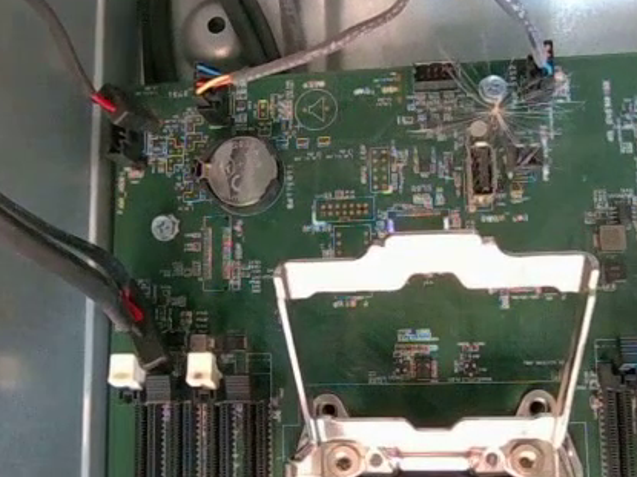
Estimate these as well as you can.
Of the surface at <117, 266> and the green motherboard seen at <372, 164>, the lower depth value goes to the surface at <117, 266>.
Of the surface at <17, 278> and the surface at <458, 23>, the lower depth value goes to the surface at <17, 278>.
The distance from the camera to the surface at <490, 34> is 18.8 cm.
